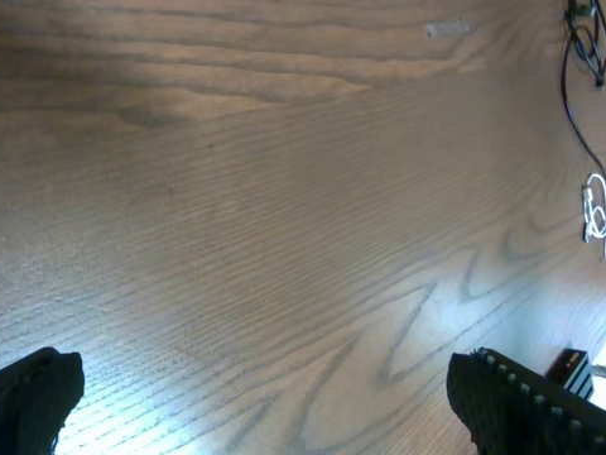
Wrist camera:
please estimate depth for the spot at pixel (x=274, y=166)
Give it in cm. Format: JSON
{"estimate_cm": 27.2}
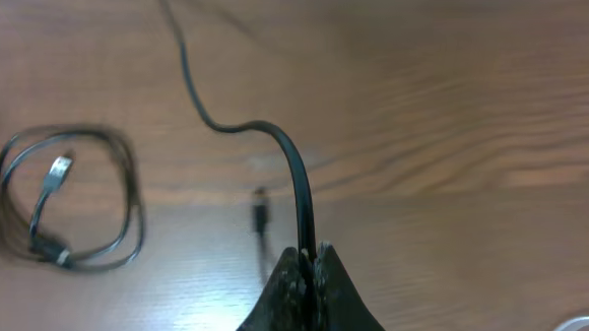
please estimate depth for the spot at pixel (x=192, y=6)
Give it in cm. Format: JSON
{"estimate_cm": 35.0}
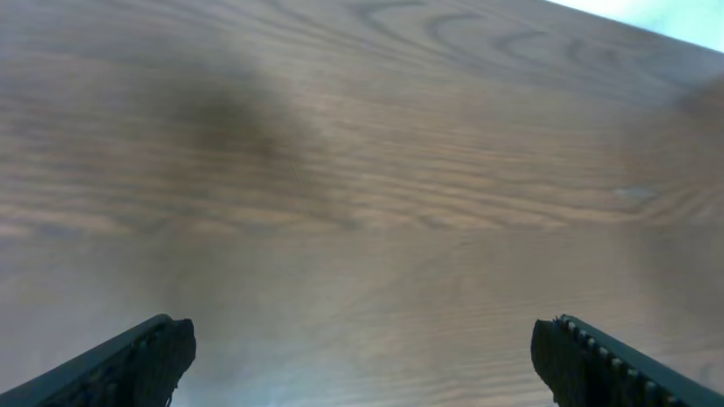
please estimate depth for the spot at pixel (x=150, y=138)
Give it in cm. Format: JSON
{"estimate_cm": 30.2}
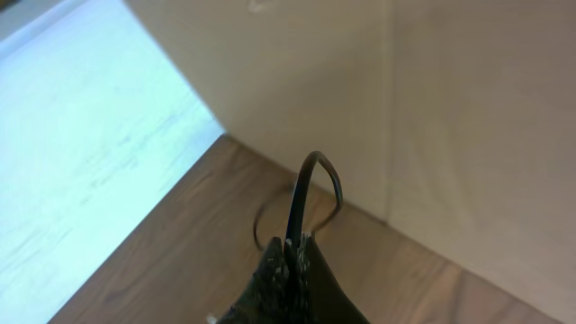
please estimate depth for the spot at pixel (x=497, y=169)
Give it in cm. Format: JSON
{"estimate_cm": 22.5}
